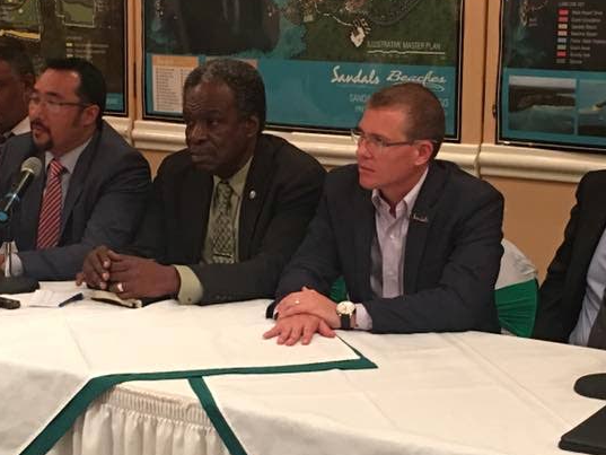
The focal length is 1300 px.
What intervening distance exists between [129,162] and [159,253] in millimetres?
294

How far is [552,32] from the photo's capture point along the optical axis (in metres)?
4.21

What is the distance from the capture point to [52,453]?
8.72 ft

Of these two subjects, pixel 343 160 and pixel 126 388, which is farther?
pixel 343 160

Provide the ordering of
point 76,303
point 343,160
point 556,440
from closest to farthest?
point 556,440
point 76,303
point 343,160

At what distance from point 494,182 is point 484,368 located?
1777 mm

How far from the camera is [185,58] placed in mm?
5005

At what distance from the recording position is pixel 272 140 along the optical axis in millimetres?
3906

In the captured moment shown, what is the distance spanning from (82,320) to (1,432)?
1.52 feet

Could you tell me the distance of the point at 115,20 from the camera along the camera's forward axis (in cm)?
516

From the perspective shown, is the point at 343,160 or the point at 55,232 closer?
the point at 55,232

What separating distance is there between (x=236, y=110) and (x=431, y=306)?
102 centimetres

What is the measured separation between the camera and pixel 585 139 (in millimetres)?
4210

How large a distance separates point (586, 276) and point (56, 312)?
58.0 inches

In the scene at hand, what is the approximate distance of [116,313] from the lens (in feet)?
10.5

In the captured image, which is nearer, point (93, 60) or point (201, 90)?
point (201, 90)

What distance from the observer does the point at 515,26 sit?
428 cm

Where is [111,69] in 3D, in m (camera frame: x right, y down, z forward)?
(-0.77, -0.63, 5.19)

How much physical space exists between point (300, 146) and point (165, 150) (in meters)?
0.66

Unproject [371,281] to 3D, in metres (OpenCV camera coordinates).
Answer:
(0.18, 0.15, 3.48)

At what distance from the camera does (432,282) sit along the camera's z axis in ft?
11.0

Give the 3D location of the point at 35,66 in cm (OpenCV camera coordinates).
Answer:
(-111, -67, 537)

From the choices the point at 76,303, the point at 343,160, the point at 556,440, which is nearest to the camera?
the point at 556,440
